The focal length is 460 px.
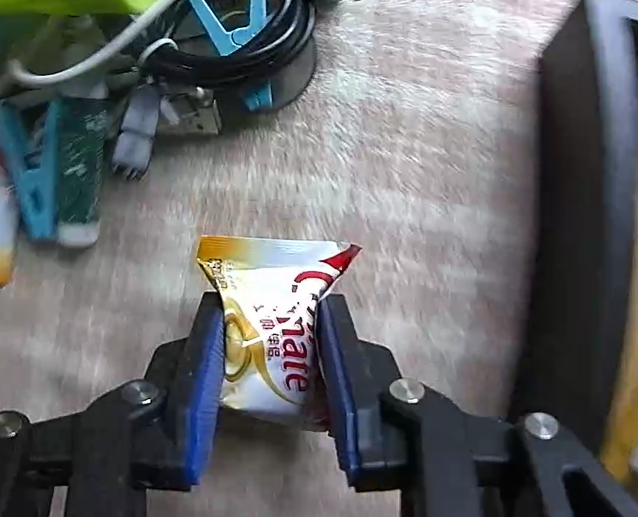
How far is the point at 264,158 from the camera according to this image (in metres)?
0.15

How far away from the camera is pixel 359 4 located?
0.15 metres

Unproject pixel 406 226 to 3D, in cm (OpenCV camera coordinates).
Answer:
(2.8, -1.0, 14.5)

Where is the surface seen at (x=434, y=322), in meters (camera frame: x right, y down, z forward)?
(0.037, 0.021, 0.143)

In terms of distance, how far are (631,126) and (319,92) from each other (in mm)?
103

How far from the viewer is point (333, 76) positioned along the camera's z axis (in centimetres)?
14.9

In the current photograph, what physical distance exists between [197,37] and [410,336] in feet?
0.39

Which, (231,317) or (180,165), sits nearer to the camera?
(231,317)

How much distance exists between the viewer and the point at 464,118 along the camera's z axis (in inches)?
5.73

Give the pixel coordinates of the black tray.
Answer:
[589,169]

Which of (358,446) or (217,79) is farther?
(217,79)

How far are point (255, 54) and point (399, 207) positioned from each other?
67 millimetres

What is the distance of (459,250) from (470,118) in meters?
0.04

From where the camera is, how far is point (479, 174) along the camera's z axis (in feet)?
0.47

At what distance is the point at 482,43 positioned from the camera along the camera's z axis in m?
0.15

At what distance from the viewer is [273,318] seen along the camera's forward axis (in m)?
0.12

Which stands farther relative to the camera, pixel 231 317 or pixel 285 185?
pixel 285 185

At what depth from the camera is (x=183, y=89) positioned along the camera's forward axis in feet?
0.44
